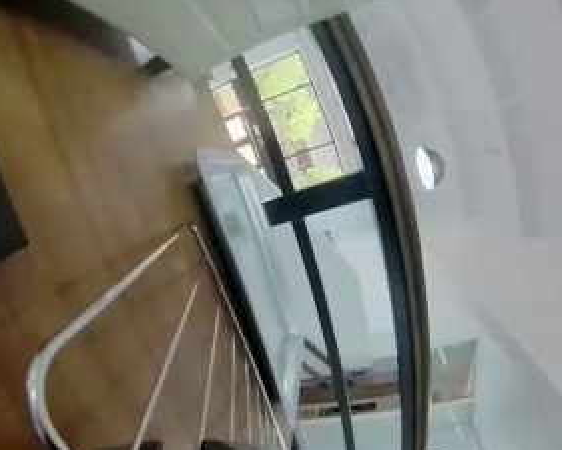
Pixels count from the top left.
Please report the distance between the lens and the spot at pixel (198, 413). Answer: 5.9 inches.
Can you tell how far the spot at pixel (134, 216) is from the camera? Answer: Estimated at 6.1 inches.
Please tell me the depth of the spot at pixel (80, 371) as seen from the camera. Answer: The camera is 3.3 inches from the spot at pixel (80, 371).
